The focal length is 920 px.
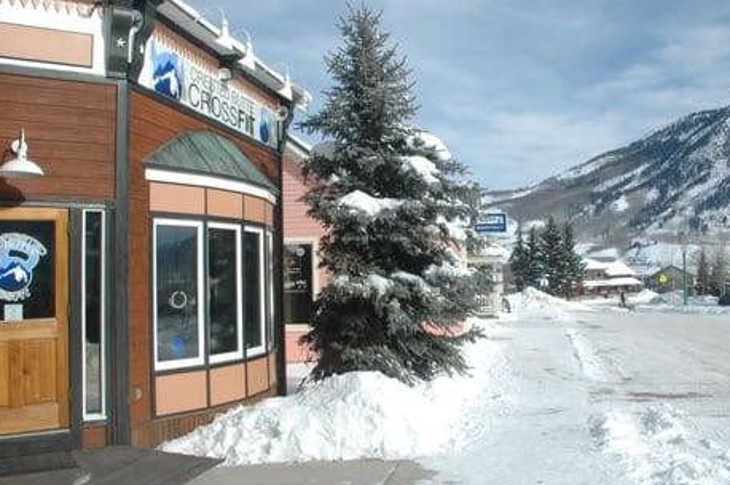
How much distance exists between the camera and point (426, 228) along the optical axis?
1301 cm

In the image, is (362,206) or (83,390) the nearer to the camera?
(83,390)

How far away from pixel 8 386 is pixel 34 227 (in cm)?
156

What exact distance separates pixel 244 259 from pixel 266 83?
3.17 m

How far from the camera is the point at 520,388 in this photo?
15.4 metres

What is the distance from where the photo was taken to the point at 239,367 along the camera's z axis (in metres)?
11.6

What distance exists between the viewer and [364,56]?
13.4 m

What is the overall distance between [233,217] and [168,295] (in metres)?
1.52

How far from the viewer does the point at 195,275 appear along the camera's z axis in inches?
425

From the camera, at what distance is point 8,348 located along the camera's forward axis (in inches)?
351

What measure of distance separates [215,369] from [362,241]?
2802mm

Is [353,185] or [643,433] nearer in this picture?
[643,433]

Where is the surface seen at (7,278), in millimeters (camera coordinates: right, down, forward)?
(-3455, 344, 8968)

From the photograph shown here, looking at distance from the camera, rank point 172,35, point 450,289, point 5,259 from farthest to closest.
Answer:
point 450,289 > point 172,35 > point 5,259

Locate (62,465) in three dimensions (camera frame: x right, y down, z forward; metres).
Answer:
(-2.84, 2.09, 8.77)

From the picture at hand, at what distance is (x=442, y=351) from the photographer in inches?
520

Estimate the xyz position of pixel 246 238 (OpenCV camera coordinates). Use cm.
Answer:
(-154, -5, 1192)

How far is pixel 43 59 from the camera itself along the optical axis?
9335 millimetres

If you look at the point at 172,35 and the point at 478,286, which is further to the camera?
the point at 478,286

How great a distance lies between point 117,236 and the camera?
31.4 feet

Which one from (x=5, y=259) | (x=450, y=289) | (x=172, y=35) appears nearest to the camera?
(x=5, y=259)

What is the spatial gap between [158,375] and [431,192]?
5.08 metres

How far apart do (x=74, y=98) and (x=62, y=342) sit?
248cm
